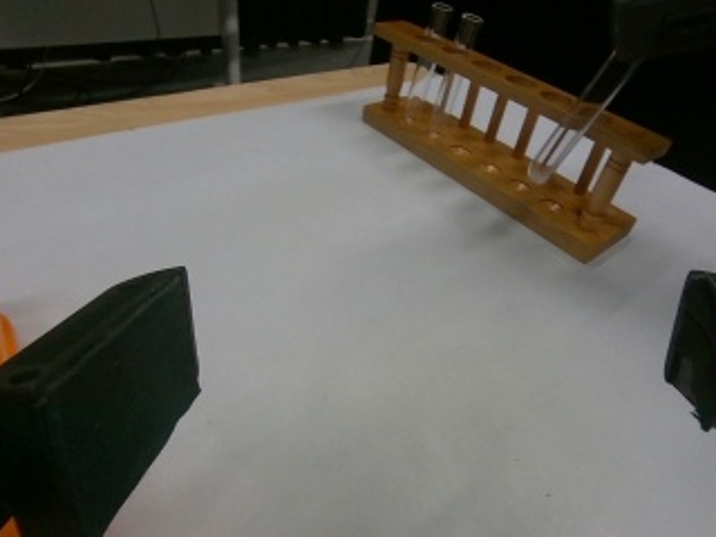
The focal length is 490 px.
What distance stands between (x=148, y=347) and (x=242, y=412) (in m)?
0.148

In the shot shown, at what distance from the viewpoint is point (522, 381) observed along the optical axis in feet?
0.795

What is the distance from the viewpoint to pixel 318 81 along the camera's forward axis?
0.558 meters

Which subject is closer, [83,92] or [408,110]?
[408,110]

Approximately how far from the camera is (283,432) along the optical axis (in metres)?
0.208

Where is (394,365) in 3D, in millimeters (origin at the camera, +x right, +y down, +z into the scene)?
(19, 49, 241)

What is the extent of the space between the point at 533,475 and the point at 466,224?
0.183 metres

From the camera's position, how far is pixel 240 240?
11.82 inches

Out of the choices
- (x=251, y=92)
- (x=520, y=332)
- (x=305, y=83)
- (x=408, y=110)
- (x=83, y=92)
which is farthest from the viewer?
(x=83, y=92)

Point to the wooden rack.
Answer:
[504, 128]

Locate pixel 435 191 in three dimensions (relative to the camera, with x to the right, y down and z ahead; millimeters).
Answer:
(60, -60, 373)

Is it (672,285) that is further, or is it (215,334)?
(672,285)

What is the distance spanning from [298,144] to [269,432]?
259 millimetres

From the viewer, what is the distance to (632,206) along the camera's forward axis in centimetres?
39.4

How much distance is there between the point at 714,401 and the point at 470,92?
37.8 centimetres

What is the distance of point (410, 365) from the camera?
243 millimetres

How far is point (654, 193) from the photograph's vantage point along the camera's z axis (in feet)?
1.372

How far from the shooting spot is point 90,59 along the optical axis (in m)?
1.900
